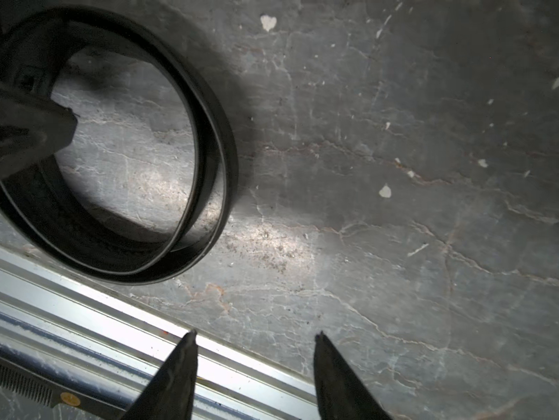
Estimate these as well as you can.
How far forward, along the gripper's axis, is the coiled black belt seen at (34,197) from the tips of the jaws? 0.064 metres
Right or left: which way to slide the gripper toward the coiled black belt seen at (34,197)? left
